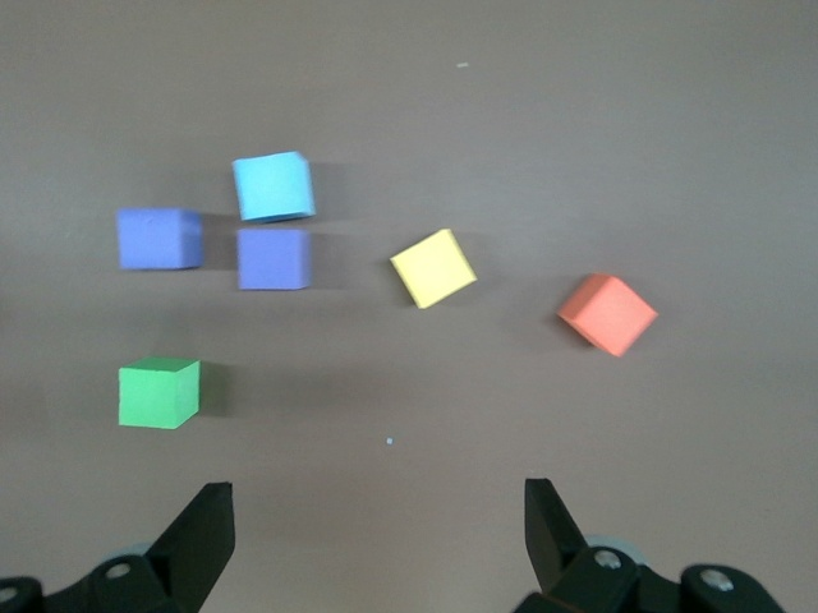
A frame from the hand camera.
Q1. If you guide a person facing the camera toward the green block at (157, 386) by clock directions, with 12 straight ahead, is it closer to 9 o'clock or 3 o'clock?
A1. 3 o'clock.

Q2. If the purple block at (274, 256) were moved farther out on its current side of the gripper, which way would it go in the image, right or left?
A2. Left.

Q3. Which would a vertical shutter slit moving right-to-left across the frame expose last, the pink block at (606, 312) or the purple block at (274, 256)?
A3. The purple block.

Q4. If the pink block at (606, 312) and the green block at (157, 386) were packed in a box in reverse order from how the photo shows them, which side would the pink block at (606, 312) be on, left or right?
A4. Left.

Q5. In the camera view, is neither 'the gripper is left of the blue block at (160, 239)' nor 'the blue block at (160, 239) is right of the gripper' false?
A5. No.

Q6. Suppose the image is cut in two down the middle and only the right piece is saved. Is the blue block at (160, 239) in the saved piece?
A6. No.

